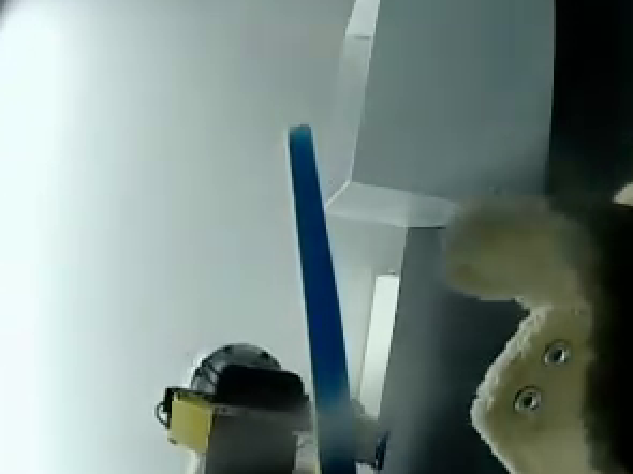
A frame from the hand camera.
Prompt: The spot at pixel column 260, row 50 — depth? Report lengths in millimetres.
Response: 1507 millimetres

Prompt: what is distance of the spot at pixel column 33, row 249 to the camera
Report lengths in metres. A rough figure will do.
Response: 1.44 metres

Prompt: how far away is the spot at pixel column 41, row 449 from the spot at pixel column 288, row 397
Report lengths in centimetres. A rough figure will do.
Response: 164 centimetres

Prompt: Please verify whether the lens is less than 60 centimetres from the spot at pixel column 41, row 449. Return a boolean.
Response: False

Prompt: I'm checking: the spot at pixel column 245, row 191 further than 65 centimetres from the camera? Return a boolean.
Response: True

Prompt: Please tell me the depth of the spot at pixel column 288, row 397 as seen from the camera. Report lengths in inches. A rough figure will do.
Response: 12 inches

